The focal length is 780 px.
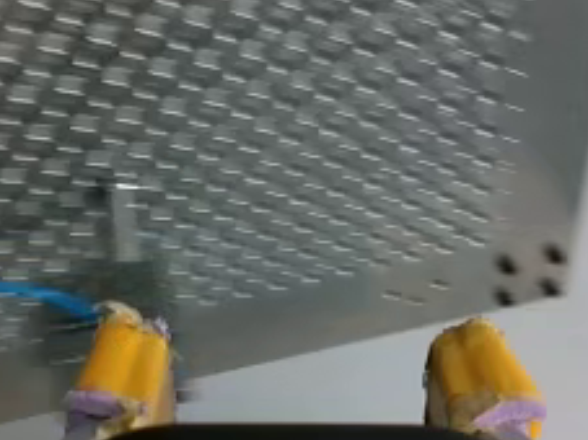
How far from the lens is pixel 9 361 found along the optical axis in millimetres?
443

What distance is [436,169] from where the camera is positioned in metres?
0.412

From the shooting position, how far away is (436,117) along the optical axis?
0.388 m

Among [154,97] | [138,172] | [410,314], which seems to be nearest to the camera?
[154,97]

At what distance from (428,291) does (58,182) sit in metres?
0.231

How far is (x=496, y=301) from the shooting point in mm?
497

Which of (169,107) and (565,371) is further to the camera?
(565,371)

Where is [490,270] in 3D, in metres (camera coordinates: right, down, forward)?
(0.120, 0.031, 0.475)

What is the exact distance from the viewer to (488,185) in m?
0.426

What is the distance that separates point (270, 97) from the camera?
360 mm

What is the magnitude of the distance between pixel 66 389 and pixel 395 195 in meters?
0.229

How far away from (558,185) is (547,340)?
142mm

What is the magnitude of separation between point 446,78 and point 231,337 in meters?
0.200

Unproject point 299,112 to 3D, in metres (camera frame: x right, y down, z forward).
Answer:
(0.002, -0.051, 0.369)

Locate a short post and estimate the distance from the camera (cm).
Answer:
(125, 223), 38.9 cm

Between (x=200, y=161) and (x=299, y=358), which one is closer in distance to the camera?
(x=200, y=161)

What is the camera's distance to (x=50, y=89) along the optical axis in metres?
0.334

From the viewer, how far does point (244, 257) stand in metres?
0.425
